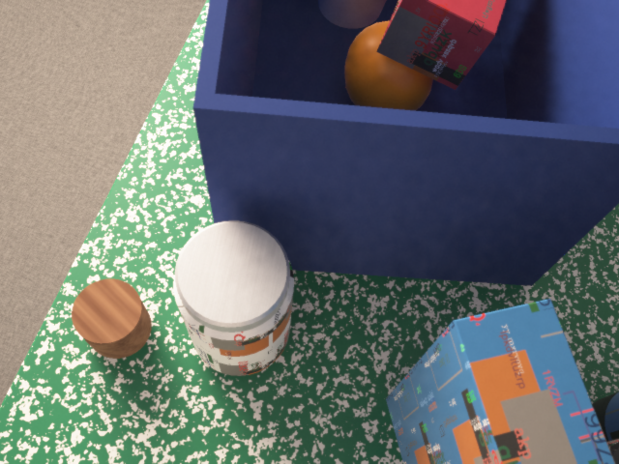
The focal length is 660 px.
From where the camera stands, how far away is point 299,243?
49.2 cm

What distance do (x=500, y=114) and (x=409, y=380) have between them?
308 mm

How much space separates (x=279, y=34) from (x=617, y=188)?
14.52 inches

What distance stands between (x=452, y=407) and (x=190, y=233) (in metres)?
0.287

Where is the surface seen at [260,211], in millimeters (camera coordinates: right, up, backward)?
(-33, 14, -447)

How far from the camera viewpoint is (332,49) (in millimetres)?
637

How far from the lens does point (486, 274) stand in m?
0.530

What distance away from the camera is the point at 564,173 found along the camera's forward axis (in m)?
0.379

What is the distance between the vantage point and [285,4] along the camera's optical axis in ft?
2.155

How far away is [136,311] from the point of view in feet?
1.566

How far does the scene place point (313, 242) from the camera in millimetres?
489

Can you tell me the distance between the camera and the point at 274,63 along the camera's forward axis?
2.054ft

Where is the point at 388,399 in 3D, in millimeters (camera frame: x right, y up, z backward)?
(59, -126, -495)

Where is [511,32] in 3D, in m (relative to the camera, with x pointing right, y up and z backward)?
(0.193, 0.191, -0.622)

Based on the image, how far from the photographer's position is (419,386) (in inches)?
15.74

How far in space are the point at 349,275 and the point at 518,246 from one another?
0.459ft

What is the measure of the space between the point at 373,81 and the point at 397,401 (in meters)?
0.257

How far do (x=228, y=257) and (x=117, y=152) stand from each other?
4.213 feet
